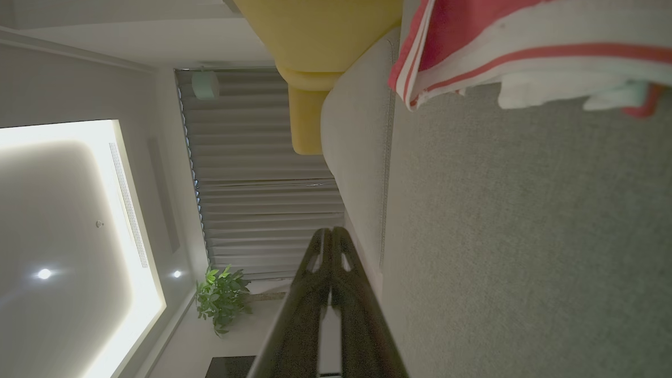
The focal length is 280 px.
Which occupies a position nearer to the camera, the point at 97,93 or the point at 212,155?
the point at 97,93

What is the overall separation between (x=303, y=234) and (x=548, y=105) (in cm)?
400.4

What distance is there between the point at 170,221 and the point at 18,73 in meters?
2.234

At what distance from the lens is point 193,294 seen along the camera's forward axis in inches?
151.71

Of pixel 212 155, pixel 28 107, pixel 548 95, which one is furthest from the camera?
pixel 212 155

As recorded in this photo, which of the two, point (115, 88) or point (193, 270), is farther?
point (193, 270)

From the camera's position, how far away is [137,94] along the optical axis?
3.029 meters

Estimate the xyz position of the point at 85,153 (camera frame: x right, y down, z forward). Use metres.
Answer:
(-2.196, -0.314, 2.373)

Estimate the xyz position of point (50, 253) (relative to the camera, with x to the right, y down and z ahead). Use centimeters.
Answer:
(-221.0, 48.7, 199.4)

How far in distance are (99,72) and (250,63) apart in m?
1.405

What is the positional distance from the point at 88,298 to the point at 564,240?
335.8 centimetres

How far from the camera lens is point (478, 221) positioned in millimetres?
183

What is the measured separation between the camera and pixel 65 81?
6.891 feet

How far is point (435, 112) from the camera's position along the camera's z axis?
246mm

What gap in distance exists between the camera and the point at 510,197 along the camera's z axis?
15.6 cm

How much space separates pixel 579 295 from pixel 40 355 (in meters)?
3.100

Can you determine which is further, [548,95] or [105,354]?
[105,354]

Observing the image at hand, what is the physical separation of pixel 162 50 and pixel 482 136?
9.533 ft

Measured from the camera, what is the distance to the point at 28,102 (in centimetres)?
178.9

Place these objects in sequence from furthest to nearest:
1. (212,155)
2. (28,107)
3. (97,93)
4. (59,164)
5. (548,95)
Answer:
(212,155) > (97,93) > (59,164) > (28,107) > (548,95)

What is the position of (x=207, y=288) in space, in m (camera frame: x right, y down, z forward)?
(-1.588, 1.219, 3.294)

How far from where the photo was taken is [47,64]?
1.941 meters

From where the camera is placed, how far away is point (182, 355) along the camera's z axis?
2.824 meters
